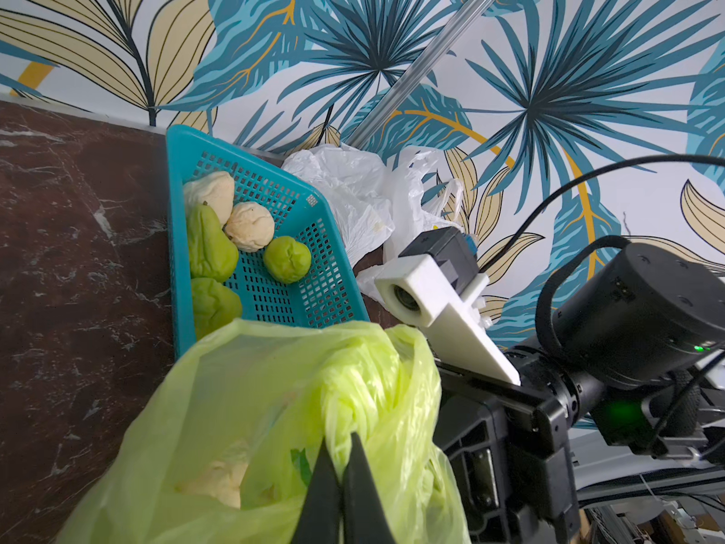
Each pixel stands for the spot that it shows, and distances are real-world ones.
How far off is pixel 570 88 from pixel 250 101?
0.664 metres

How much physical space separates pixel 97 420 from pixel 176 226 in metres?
0.173

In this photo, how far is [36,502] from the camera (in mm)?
202

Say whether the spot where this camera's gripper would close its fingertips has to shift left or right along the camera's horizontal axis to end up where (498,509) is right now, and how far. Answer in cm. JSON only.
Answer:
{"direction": "right", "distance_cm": 7.1}

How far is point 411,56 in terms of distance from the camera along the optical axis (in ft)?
2.537

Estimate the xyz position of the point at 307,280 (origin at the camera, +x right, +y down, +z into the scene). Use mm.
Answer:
(-94, 13, 505)

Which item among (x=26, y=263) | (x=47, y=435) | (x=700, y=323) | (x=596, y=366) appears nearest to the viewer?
(x=700, y=323)

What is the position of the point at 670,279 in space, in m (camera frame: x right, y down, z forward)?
(0.160, 0.004, 0.172)

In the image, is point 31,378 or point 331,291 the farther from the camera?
point 331,291

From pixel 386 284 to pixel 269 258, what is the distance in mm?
332

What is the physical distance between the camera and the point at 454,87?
0.780 m

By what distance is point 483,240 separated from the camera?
79.4 cm

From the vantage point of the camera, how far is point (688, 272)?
18.3 cm

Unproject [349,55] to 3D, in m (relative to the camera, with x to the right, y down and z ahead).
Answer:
(-0.030, -0.430, 0.644)

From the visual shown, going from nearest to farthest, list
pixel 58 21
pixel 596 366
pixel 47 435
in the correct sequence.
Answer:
pixel 596 366
pixel 47 435
pixel 58 21

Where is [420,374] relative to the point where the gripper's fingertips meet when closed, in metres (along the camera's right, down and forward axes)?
(0.026, -0.017, 0.010)

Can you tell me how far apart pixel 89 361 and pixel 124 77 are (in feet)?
1.236

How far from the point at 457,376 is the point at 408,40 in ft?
2.538

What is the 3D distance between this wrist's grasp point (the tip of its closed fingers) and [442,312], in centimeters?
8.6

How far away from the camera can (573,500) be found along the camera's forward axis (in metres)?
0.153

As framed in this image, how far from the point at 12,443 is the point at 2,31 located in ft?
1.298

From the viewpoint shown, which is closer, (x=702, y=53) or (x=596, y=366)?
(x=596, y=366)

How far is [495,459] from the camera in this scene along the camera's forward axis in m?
0.150

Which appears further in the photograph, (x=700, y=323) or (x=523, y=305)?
(x=523, y=305)

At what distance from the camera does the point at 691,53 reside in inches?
23.22

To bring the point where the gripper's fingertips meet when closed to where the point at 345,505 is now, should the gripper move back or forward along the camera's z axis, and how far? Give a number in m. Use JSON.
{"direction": "back", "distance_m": 0.028}

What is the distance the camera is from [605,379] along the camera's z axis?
18.9 cm
